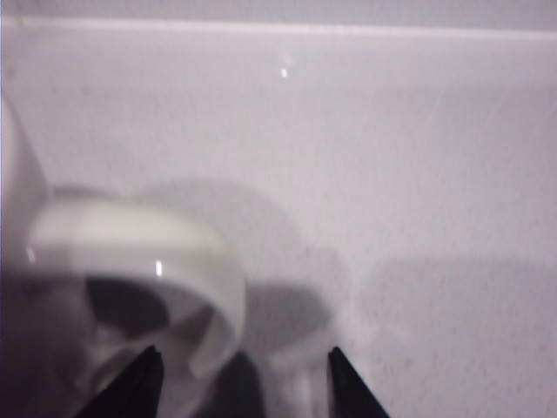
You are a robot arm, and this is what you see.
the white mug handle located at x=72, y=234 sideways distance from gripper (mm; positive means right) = -30
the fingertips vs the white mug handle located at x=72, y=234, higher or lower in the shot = lower
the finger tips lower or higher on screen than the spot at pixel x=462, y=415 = higher
